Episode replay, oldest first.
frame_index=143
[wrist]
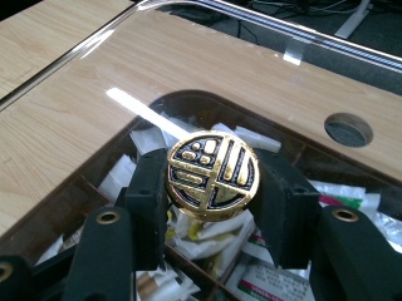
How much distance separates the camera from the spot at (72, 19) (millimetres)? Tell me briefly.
That's 447 millimeters.
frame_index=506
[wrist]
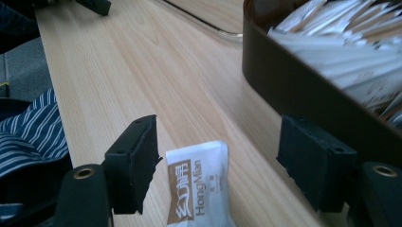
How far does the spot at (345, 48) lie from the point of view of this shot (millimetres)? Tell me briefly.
Depth: 129 millimeters.
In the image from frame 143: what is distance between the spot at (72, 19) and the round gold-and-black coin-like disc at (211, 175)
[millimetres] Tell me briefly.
About 483 millimeters.
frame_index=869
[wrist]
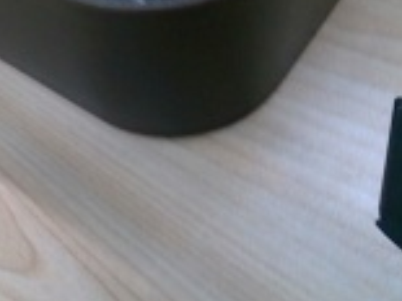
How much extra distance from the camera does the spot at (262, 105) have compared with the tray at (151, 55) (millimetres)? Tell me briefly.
44 millimeters more distance.
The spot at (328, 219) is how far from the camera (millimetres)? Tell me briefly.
Looks like 168 millimeters.
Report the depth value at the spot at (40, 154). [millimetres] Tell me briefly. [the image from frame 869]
The spot at (40, 154) sits about 179 millimeters away.
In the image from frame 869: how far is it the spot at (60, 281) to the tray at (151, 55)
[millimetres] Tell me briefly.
Estimated: 70 millimeters.
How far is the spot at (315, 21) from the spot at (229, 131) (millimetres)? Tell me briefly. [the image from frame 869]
Looks like 45 millimeters.
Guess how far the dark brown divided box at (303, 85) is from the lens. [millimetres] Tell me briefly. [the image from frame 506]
Close to 125 millimeters.
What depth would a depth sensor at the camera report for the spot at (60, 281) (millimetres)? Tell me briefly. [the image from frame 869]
It's 162 millimeters away.
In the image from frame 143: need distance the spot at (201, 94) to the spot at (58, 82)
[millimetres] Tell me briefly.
Around 221 millimeters, point to point.
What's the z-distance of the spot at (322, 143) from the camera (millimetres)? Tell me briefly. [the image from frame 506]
I'd estimate 72 millimeters.
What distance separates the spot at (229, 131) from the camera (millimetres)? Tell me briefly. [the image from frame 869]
I'd say 181 millimeters.
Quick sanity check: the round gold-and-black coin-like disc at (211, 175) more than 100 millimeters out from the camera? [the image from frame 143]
No.
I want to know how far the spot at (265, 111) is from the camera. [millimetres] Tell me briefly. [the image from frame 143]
Approximately 323 millimeters.
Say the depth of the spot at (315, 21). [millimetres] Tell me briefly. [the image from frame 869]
Approximately 185 millimeters.
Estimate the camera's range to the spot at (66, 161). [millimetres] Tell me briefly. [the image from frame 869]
It's about 178 millimeters away.
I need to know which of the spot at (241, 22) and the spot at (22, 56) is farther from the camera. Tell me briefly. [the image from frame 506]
The spot at (22, 56), I'd say.
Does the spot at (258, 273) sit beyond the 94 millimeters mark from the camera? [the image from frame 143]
Yes.
